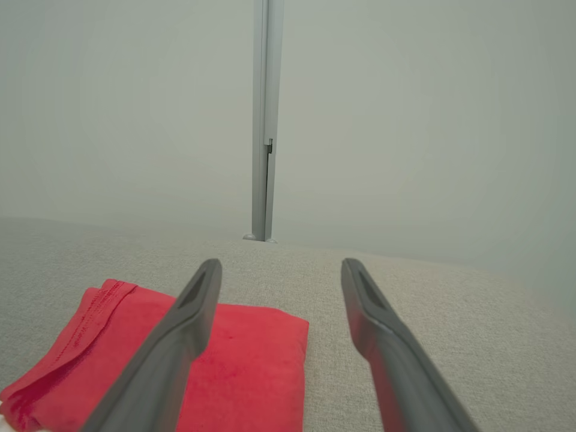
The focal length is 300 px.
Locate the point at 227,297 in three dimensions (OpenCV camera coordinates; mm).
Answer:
(-67, 91, 318)

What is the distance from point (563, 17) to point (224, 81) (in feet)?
2.189

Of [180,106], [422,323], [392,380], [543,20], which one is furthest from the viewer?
[180,106]

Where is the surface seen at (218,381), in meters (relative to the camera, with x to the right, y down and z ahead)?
(-0.048, 0.113, 0.191)

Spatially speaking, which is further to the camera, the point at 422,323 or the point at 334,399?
the point at 422,323

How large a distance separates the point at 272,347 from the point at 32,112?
983mm

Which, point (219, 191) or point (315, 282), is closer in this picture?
point (315, 282)

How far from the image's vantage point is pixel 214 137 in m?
0.749

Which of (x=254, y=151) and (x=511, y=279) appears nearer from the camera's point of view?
(x=511, y=279)

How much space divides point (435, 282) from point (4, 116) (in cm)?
115.4

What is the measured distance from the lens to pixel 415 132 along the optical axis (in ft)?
2.154

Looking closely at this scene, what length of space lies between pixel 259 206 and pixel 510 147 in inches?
22.49

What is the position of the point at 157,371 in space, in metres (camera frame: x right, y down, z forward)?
(-0.028, 0.034, 0.060)

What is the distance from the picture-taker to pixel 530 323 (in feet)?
1.117

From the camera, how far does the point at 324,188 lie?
0.729 meters

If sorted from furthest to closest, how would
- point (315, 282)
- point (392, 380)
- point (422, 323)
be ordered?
point (315, 282)
point (422, 323)
point (392, 380)

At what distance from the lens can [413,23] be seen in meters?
0.601

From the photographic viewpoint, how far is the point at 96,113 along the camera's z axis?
771 mm

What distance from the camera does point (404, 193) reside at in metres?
0.699

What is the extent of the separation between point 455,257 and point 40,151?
116.3cm

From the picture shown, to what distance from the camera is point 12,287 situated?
0.304 meters

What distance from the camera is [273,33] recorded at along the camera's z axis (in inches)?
25.74

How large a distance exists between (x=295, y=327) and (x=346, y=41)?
1.976ft
